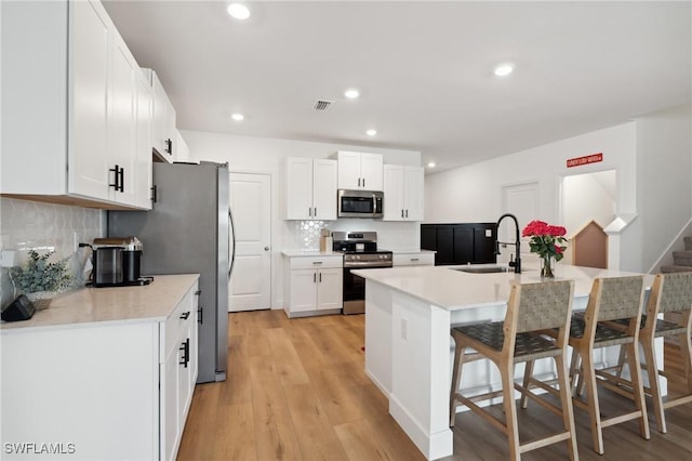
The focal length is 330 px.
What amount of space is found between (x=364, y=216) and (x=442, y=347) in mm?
3247

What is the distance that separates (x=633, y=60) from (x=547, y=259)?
1.71 m

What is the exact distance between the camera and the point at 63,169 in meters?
1.24

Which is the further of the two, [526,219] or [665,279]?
[526,219]

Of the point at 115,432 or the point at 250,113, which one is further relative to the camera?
the point at 250,113

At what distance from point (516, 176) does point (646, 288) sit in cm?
406

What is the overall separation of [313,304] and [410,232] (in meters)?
2.08

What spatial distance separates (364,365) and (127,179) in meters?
2.16

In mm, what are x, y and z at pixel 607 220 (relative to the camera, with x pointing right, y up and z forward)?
(4836, 190, 6160)

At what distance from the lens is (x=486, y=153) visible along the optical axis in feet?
19.3

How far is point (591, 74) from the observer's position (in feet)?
9.18

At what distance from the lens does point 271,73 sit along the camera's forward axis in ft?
9.23

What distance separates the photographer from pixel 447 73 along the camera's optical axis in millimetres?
2789

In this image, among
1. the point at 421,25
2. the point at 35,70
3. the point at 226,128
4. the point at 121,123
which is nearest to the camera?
the point at 35,70

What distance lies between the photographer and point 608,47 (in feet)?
7.77

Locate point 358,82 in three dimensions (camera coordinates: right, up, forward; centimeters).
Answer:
(11, 133, 299)

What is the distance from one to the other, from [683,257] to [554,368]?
297 cm

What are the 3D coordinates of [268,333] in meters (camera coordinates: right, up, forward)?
(-0.87, -1.16, 3.74)

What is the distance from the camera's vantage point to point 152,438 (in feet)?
4.33

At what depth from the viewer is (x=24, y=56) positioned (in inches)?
47.1

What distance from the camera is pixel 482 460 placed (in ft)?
5.64

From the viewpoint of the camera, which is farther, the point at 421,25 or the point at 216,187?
the point at 216,187

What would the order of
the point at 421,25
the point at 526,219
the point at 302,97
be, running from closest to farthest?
the point at 421,25
the point at 302,97
the point at 526,219
